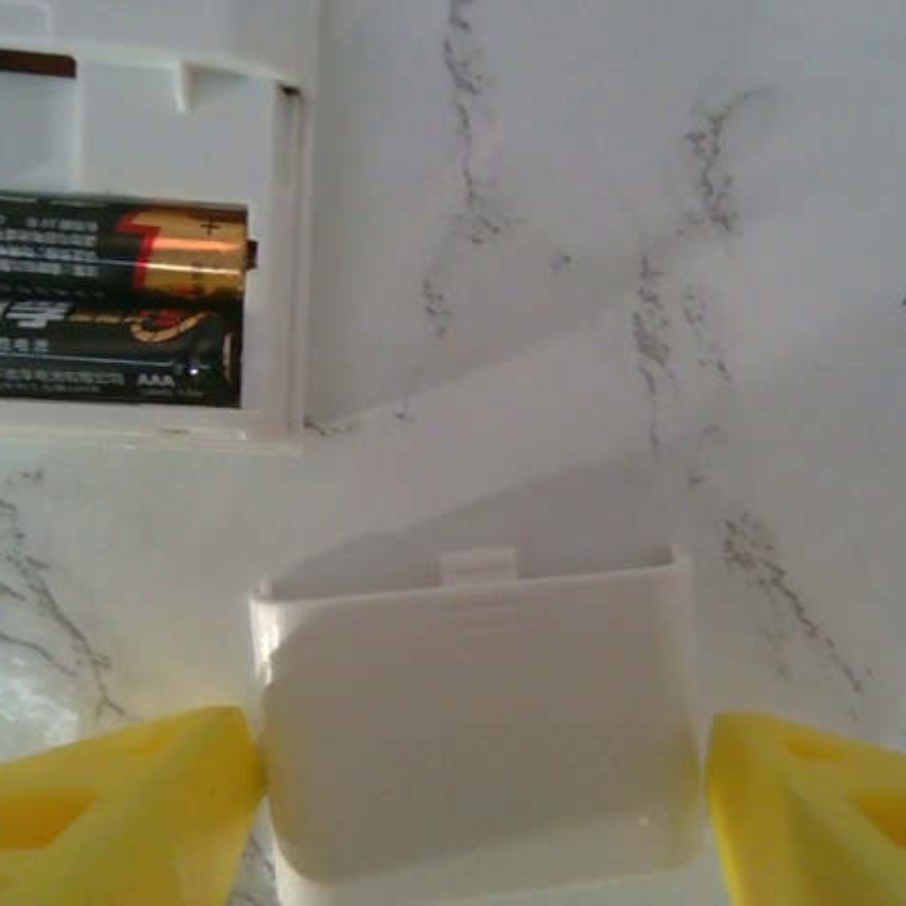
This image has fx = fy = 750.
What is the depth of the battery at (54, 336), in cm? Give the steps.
Actual span ~ 1.0 cm
Edges: (51, 398), (56, 300)
Span in pixels = sqrt((56 - 51)**2 + (398 - 300)**2) = 98 px
Distance from the camera = focal length * actual span / span in pixels = 750 * 1.0 / 98 = 7.7 cm
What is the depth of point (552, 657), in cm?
8.8
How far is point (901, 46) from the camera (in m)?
0.10
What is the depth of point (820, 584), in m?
0.10
